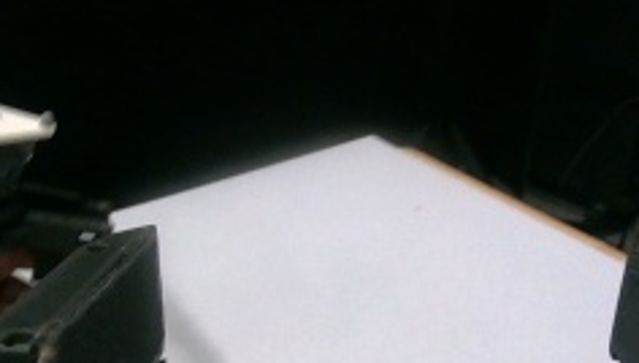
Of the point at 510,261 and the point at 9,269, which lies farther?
the point at 510,261

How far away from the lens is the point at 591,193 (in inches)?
67.06

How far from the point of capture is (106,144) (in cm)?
74.9

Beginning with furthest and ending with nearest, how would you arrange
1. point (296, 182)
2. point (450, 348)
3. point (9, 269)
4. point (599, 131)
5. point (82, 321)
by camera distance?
1. point (599, 131)
2. point (296, 182)
3. point (450, 348)
4. point (9, 269)
5. point (82, 321)

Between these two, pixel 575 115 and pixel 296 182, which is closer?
pixel 296 182

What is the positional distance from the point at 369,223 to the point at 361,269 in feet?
0.27

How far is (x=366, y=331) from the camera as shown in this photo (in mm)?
464

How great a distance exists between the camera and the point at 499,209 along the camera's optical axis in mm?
629

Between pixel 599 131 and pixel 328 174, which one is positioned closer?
pixel 328 174

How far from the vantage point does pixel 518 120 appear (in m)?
1.55

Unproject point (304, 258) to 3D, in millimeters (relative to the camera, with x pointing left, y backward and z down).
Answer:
(14, -561, 74)

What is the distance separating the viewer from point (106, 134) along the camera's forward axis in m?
0.74

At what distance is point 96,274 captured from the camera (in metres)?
0.08

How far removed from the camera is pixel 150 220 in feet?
2.09

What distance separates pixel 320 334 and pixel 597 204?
1.48m

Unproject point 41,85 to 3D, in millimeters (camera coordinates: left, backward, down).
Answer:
(315, -686, -108)

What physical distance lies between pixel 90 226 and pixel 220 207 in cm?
30.4

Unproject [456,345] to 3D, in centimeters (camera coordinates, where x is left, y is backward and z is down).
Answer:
(-10.6, -44.4, 12.7)

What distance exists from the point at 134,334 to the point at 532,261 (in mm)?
513

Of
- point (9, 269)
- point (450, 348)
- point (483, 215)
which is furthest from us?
point (483, 215)

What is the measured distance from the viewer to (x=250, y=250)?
1.895 ft

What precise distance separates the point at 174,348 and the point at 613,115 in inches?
56.50

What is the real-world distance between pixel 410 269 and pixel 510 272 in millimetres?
90
